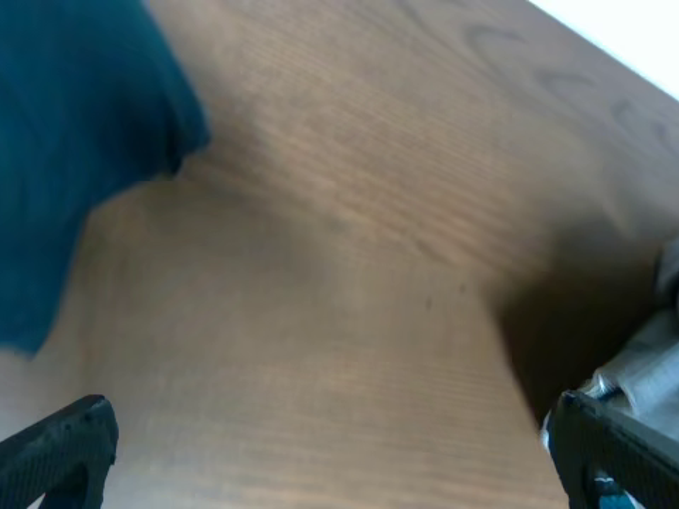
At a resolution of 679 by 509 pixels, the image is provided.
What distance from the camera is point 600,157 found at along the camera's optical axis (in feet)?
1.733

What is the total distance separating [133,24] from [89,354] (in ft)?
0.536

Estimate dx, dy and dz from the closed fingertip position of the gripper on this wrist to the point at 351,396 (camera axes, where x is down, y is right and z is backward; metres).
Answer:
(0.060, 0.010, -0.208)

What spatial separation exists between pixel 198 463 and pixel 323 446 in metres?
0.076

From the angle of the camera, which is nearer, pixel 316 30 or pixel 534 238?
pixel 316 30

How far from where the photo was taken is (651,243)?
0.540 metres

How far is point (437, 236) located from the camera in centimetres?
37.4

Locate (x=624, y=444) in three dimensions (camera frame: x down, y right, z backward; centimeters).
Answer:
(3.0, 4.5, -7.3)

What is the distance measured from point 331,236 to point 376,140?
95 millimetres

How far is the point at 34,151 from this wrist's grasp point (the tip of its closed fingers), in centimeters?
17.9

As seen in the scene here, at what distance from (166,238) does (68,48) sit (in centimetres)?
10.9

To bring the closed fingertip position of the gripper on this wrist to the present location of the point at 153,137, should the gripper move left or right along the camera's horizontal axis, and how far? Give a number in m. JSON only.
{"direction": "left", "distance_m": 0.089}

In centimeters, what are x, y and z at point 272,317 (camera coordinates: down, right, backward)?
(4.0, -4.2, -28.9)

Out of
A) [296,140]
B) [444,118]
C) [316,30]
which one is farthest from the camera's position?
[444,118]

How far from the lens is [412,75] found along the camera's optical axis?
403 mm

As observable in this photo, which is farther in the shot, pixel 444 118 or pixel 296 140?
pixel 444 118

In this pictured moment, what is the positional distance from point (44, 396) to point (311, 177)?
0.674ft

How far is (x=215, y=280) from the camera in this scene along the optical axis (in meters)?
0.277

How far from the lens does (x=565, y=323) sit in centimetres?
42.9

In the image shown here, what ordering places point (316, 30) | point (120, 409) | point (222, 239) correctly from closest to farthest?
point (120, 409)
point (222, 239)
point (316, 30)

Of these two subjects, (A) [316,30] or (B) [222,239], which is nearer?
(B) [222,239]

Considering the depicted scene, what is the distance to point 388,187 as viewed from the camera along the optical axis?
360mm

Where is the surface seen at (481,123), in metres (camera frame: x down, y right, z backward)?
(-0.124, 0.134, -0.435)

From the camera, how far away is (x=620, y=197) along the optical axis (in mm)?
530

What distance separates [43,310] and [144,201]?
8.2 centimetres

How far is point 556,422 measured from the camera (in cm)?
9.5

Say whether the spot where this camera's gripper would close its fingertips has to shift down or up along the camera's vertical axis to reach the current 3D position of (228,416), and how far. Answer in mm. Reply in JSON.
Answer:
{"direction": "down", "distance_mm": 59}
